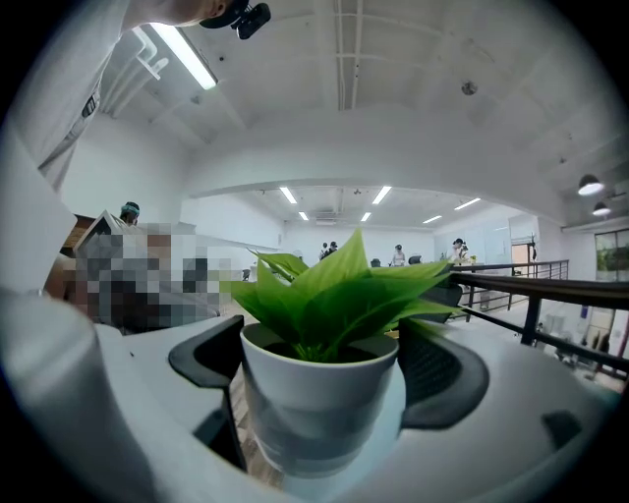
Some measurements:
[request] how far behind the surface at (x=257, y=125), depth-wise, is the surface at (x=197, y=206)?
A. 0.24 m B. 1.01 m C. 0.49 m D. 0.12 m
[reply] C
[request] Taking depth into account, what's the distance between the surface at (x=357, y=166) and the surface at (x=302, y=247)?
A. 4.89 m B. 3.17 m
[reply] A
[request] depth from camera for the surface at (x=302, y=247)
A. 6.43 m B. 24.66 m C. 12.59 m D. 48.30 m
[reply] A
